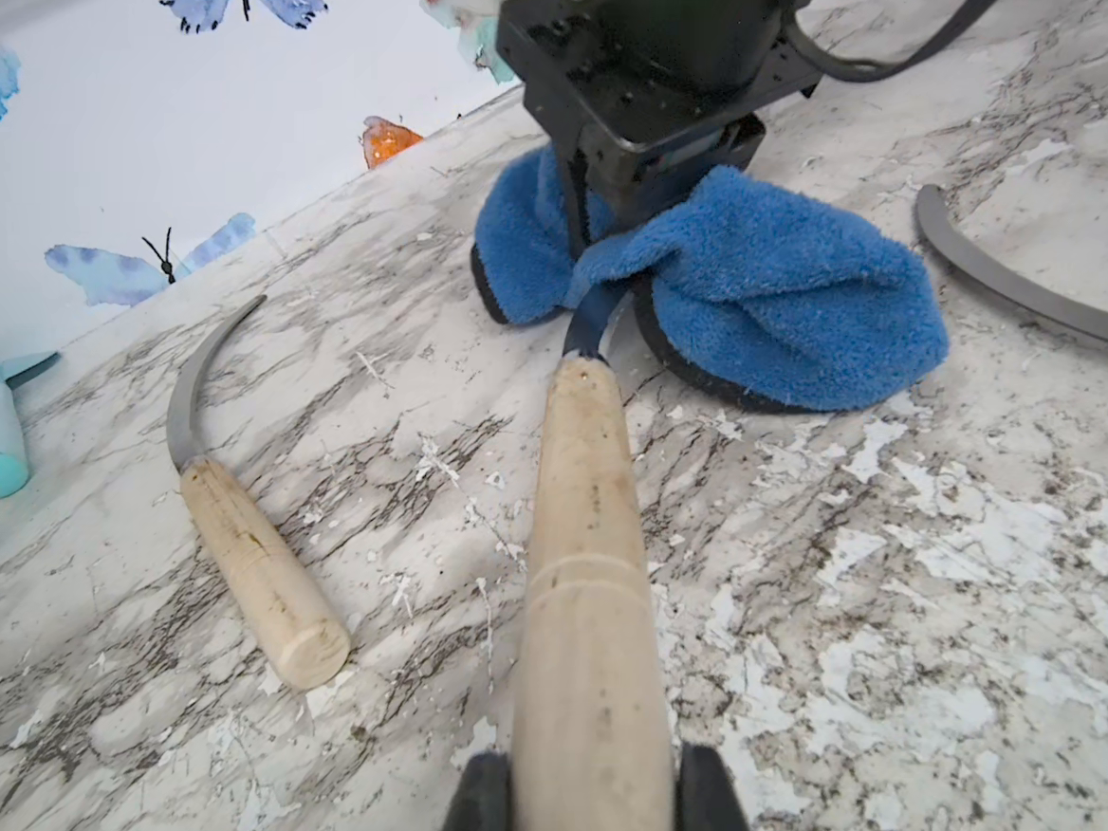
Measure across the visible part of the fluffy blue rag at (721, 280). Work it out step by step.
Actual span: about 18.2 cm
Opposite edges: (487, 200), (945, 357)
Span in pixels = sqrt((945 - 487)^2 + (357 - 200)^2) = 484 px
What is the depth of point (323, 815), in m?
0.18
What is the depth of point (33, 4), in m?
0.40
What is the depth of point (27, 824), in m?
0.21
